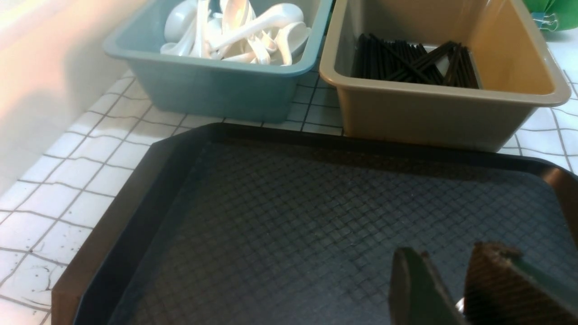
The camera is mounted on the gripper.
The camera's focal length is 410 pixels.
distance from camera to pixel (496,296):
9.1 cm
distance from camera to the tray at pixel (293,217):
38.7 cm
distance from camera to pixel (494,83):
51.0 cm
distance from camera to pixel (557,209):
39.1 cm
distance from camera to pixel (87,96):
49.8 cm
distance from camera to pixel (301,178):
42.5 cm
